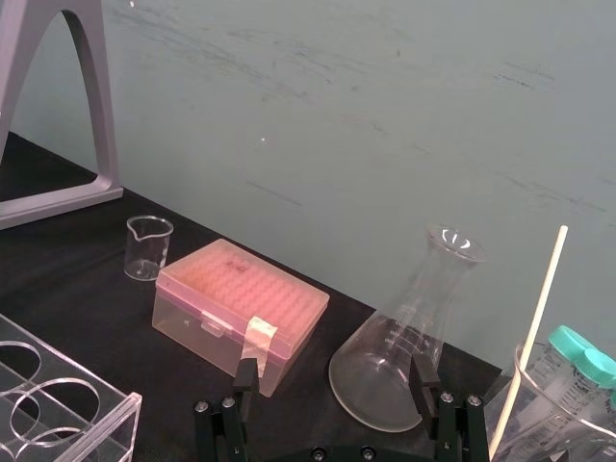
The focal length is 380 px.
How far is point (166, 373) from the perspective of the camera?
26.9 centimetres

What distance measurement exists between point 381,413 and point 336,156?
18.02 inches

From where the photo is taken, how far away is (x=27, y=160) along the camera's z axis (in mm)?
468

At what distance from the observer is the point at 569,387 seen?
0.24 metres

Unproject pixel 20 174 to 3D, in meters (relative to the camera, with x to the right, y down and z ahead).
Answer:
(-0.338, -0.073, 0.436)

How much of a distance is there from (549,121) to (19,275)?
64.6 centimetres

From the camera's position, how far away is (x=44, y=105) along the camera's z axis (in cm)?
82.2

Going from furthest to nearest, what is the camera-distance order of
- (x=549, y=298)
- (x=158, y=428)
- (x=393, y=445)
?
1. (x=549, y=298)
2. (x=393, y=445)
3. (x=158, y=428)

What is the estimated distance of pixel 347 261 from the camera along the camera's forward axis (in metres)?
0.71

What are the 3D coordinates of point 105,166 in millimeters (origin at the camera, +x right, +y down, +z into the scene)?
(-238, -81, 434)

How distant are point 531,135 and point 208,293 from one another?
51.1cm

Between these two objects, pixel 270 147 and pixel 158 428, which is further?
pixel 270 147

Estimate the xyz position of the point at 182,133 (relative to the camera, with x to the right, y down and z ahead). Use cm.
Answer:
(-25.3, -20.3, 73.8)

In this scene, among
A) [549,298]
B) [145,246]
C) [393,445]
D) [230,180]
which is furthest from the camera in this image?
[230,180]

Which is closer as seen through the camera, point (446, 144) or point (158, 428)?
point (158, 428)

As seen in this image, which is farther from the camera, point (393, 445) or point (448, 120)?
point (448, 120)

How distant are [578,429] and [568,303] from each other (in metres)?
0.45

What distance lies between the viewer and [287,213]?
0.72 m

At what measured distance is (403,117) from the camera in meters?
0.59

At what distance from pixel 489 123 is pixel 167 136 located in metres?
0.58

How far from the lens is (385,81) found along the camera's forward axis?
0.59 m

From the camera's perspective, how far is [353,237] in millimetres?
690

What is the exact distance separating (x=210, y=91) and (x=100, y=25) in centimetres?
35.4
